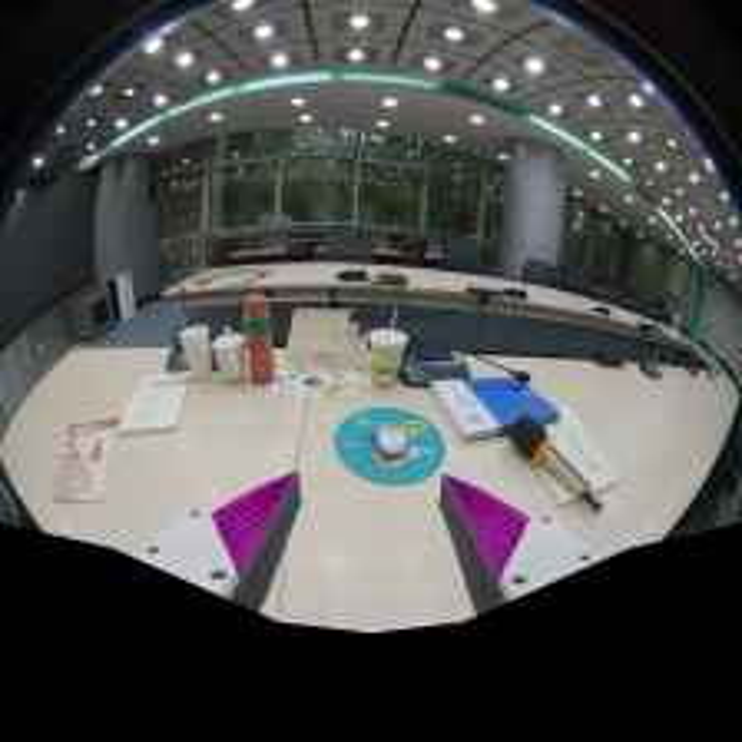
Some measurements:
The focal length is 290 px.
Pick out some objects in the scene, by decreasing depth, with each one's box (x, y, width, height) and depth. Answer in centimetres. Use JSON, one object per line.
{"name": "beige box", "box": [288, 308, 80, 60], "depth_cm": 82.3}
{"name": "blue folder", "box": [460, 378, 100, 56], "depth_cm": 67.2}
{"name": "white paper cup", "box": [368, 328, 39, 60], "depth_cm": 65.6}
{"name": "white ceramic mug", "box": [212, 328, 33, 56], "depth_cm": 64.3}
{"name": "white paper cup", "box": [179, 325, 33, 59], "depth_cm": 62.3}
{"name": "red bottle", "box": [242, 295, 33, 89], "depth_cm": 61.9}
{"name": "white notebook", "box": [119, 371, 73, 63], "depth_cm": 57.2}
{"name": "white notebook", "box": [537, 407, 82, 97], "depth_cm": 57.0}
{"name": "teal round mouse pad", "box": [335, 407, 109, 80], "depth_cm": 56.1}
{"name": "grey computer mouse", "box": [374, 421, 33, 39], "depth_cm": 52.4}
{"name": "black microphone", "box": [510, 414, 93, 96], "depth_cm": 49.4}

